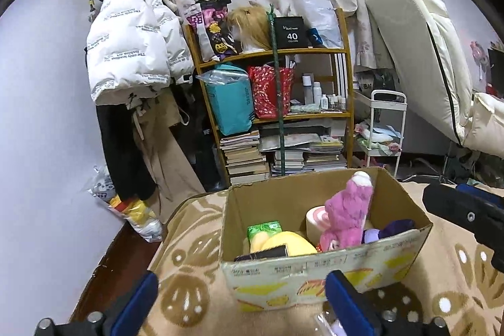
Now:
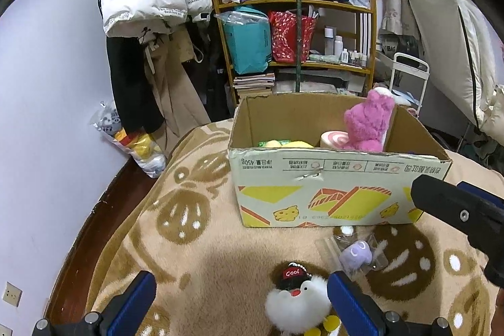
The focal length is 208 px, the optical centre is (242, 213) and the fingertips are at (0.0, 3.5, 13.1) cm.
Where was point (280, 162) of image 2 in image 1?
[267, 269]
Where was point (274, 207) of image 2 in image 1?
[266, 298]
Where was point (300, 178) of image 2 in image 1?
[287, 277]
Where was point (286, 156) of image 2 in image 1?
[271, 265]
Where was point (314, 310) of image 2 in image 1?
out of view
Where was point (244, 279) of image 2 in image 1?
out of view
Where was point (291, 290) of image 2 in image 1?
out of view
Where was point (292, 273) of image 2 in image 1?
out of view
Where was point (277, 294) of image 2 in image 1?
out of view
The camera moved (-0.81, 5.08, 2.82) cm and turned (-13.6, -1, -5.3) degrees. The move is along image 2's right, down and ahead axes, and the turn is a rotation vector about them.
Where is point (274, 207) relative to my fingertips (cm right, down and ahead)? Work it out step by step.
Same point in image 1: (266, 298)
Lens distortion: too large to triangulate
Depth ≈ 21.4 cm
Right of the camera = (x − centre x) × depth ÷ focal length = (274 − 242) × 21.4 ÷ 208 = 3.3 cm
Down from the camera = (y − centre y) × depth ÷ focal length = (207 − 213) × 21.4 ÷ 208 = -0.6 cm
Offset = (right, down, depth) − fingertips = (3.3, -0.6, 21.4) − (0.0, 3.5, 13.1) = (3.3, -4.1, 8.3) cm
Between the fingers? no
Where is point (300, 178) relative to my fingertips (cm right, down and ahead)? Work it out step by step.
Same point in image 1: (287, 277)
Lens distortion: too large to triangulate
Depth ≈ 17.8 cm
Right of the camera ≈ 5.2 cm
Down from the camera ≈ -3.1 cm
Offset = (right, down, depth) − fingertips = (5.2, -3.1, 17.8) − (0.0, 3.5, 13.1) = (5.2, -6.6, 4.7) cm
Between the fingers? no
